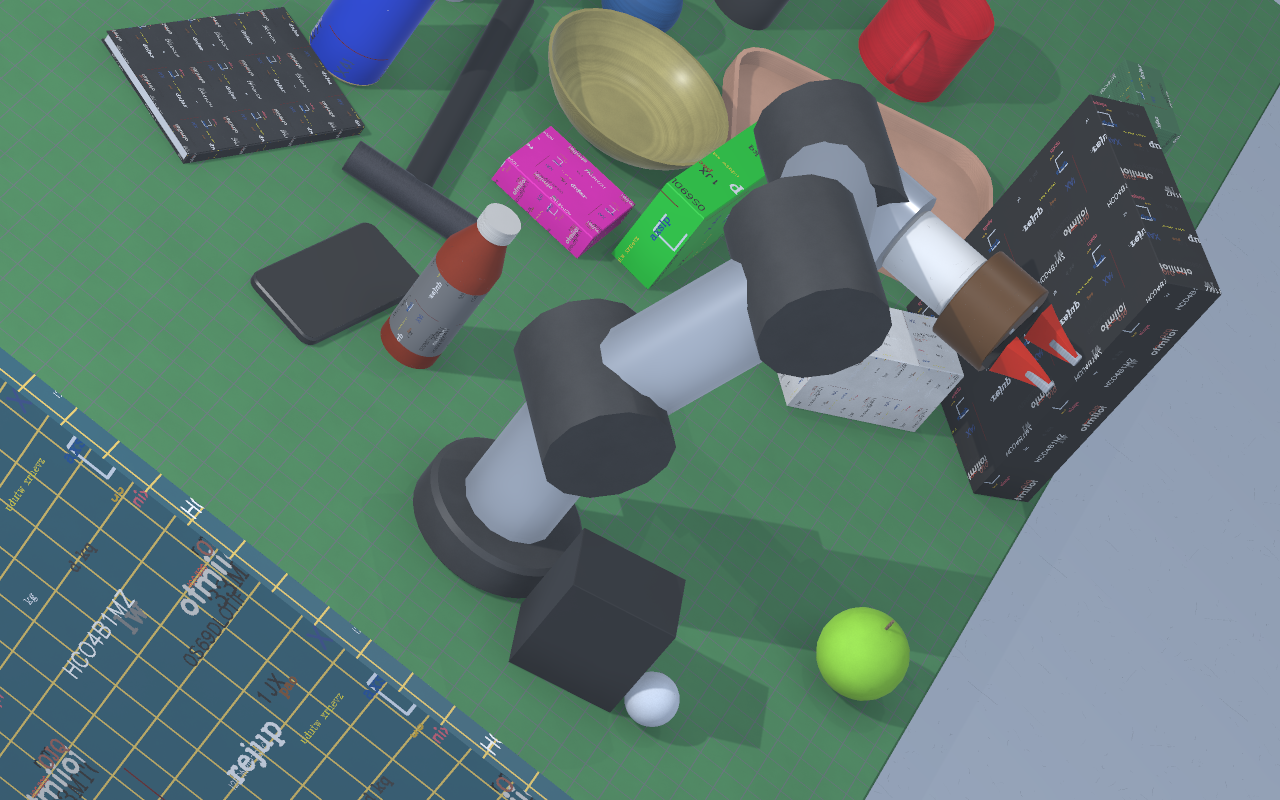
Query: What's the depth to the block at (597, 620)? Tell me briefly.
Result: About 10.1 ft.
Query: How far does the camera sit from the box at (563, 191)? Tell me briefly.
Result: 11.3 ft, roughly.
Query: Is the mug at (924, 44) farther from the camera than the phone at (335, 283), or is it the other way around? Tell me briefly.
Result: Looks like the mug.
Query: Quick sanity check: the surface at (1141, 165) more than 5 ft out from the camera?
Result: Yes.
